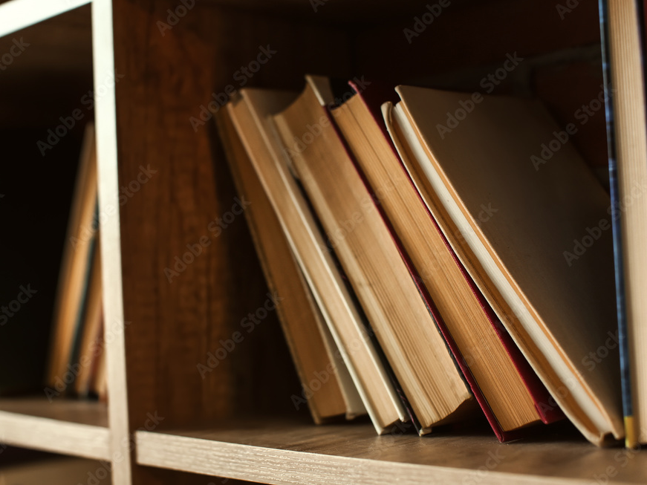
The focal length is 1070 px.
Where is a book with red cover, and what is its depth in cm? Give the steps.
Pixel: (501, 333)
Edges: (334, 84), (521, 431)
Span in pixels = sqrt((521 - 334)^2 + (431 - 84)^2) = 394 px
Physical span ≈ 20.1 cm
Distance from the camera = focal length * physical span / span in pixels = 1070 * 20.1 / 394 = 54.6 cm
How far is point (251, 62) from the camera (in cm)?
69.8
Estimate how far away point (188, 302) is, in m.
0.656
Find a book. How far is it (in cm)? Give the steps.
Pixel: (442, 272)
Edges: (323, 79), (525, 424)
Span in pixels = sqrt((525 - 323)^2 + (424 - 79)^2) = 400 px
Physical span ≈ 20.9 cm
Distance from the camera = focal length * physical span / span in pixels = 1070 * 20.9 / 400 = 55.9 cm
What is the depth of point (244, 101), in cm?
64.4
